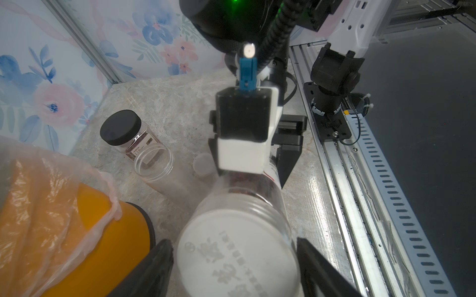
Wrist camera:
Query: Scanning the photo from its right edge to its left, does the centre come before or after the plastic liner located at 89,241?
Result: before
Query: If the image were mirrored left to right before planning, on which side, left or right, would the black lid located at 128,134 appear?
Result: right
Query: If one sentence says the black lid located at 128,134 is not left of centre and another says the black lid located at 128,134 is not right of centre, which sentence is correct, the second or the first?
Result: the second
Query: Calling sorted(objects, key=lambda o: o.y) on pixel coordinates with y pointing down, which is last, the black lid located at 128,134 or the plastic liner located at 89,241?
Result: the plastic liner
